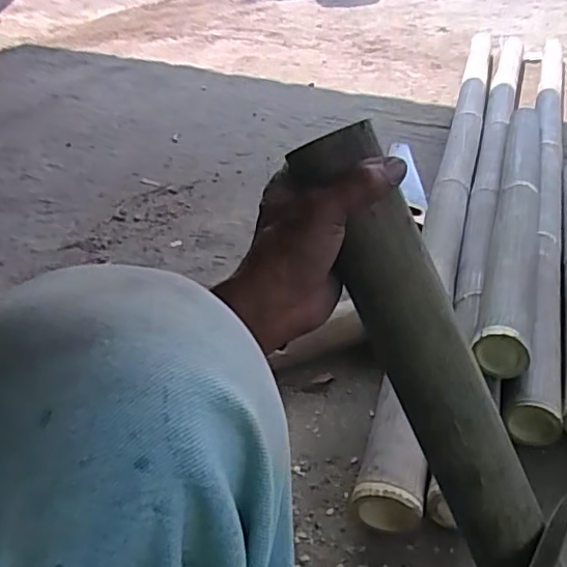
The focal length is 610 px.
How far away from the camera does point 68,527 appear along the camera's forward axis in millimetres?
171

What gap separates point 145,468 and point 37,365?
41mm

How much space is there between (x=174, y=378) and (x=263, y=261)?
206 mm

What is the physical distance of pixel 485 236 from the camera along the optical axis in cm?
114.0

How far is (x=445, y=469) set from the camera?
1.454 feet

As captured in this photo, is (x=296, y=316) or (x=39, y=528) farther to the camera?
(x=296, y=316)

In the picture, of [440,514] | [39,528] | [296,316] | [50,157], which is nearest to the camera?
[39,528]

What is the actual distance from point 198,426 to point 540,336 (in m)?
0.874

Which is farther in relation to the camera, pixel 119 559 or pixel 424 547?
pixel 424 547

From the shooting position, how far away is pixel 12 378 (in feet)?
0.584

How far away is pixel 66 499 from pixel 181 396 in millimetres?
39

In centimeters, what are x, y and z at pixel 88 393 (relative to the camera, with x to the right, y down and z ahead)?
(-5.2, 3.0, 17.1)

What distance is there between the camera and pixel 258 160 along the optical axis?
1804mm

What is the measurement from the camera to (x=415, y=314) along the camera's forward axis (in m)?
0.406

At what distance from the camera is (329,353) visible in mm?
1031

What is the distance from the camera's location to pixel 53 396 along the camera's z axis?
0.171m

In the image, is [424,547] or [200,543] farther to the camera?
[424,547]

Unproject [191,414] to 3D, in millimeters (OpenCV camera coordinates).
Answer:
(-26, 38, 178)

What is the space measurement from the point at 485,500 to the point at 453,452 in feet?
0.140

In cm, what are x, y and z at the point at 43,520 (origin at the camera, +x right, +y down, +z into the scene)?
(-6.4, 6.4, 17.1)

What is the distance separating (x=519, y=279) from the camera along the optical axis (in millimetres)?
950

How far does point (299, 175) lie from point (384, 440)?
1.587ft

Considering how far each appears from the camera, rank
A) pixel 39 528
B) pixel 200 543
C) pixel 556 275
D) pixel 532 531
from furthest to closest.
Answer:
1. pixel 556 275
2. pixel 532 531
3. pixel 200 543
4. pixel 39 528
